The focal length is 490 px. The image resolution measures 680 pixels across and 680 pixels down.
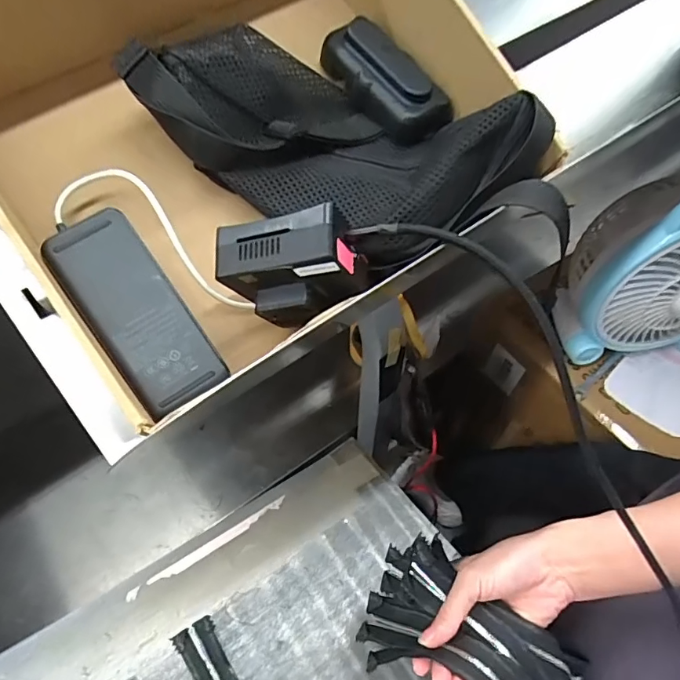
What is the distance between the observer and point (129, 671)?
14.82 inches

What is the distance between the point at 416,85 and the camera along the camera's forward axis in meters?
0.384

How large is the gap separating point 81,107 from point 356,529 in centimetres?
43.8

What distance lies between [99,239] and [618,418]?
64.6 cm

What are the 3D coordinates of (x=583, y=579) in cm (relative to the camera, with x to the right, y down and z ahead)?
(17.1, 17.0, 32.9)

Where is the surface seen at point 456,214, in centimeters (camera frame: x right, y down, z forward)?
(7.3, -7.6, 32.6)

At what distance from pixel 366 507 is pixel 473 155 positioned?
362 mm

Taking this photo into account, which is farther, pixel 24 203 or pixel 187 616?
pixel 187 616

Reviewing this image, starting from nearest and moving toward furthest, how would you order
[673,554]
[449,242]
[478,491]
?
[449,242] < [673,554] < [478,491]

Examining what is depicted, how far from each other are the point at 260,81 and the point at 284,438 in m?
0.516

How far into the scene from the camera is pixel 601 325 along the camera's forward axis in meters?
0.632

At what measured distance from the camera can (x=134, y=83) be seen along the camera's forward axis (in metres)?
0.339

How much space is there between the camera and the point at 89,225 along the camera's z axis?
30.1 centimetres

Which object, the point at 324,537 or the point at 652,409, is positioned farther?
the point at 652,409

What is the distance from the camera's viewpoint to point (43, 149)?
35.6cm

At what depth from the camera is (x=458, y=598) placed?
0.336 m

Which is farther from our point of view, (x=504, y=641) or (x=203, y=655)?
(x=203, y=655)

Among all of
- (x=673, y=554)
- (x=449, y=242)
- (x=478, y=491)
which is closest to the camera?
(x=449, y=242)

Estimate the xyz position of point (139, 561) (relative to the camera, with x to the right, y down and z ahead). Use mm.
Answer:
(-283, 313, 643)

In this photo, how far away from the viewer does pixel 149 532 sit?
26.52 inches

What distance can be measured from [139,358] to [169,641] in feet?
0.938

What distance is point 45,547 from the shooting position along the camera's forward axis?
0.673 metres
